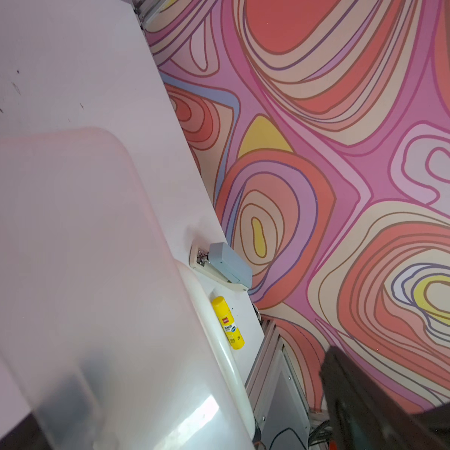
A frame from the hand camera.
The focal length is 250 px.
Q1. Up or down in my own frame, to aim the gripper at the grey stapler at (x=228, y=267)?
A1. down

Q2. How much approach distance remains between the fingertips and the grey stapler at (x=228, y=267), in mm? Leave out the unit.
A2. 293

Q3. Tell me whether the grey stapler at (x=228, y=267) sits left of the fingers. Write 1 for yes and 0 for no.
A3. 0

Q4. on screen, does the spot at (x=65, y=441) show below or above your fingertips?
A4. below

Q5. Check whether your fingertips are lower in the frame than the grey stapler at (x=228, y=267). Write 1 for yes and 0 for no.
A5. 1

